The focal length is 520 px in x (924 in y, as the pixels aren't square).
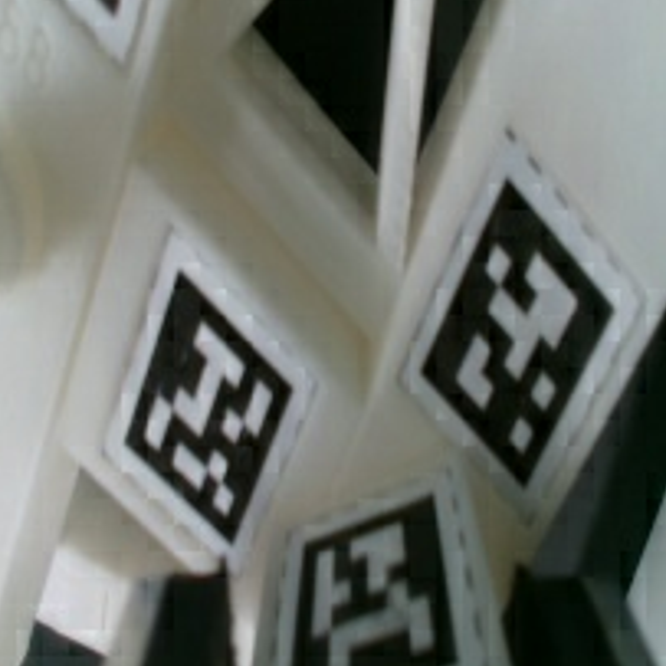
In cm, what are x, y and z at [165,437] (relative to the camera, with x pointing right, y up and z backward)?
(-2.7, -0.9, -8.3)

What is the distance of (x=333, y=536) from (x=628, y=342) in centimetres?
4.6

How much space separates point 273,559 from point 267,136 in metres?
0.036

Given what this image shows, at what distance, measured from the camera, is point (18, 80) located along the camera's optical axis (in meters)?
0.071

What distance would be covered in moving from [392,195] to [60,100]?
0.157ft

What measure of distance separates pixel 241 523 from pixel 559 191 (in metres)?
0.056

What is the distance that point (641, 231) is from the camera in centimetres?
7.1

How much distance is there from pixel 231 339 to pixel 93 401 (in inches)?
0.91

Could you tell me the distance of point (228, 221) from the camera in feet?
0.257

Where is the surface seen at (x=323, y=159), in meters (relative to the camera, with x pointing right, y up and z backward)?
(-0.002, 0.016, -0.085)

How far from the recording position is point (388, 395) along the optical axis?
0.258 ft

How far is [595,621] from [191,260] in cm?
6.3

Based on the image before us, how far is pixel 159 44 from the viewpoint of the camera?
0.229ft

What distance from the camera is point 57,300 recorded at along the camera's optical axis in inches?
3.08

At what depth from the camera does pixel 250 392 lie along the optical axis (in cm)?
8.0

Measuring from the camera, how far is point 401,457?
8.1 cm

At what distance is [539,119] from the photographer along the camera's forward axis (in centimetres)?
6.9

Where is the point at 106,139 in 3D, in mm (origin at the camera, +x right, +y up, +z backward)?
(-31, 15, -73)
